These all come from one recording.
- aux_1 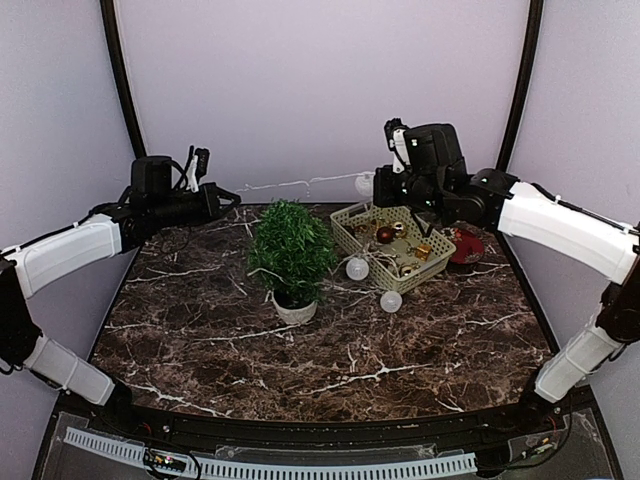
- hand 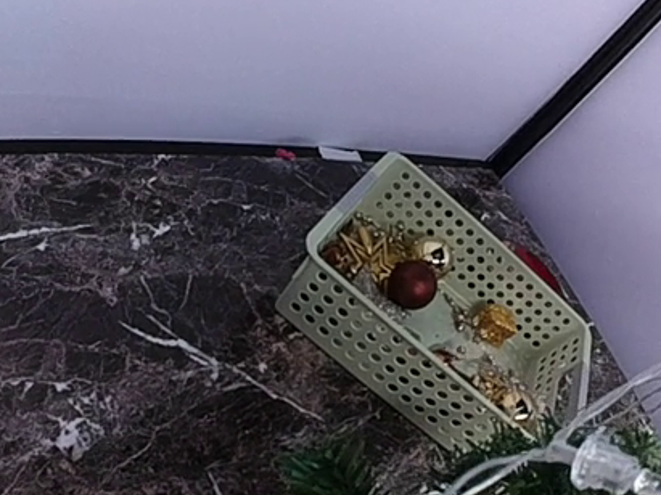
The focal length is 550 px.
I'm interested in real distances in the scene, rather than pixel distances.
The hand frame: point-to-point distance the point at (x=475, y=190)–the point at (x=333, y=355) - 42.9 cm.
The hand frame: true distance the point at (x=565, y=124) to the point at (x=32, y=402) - 84.3 cm.
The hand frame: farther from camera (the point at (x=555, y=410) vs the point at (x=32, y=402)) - The point at (x=555, y=410).
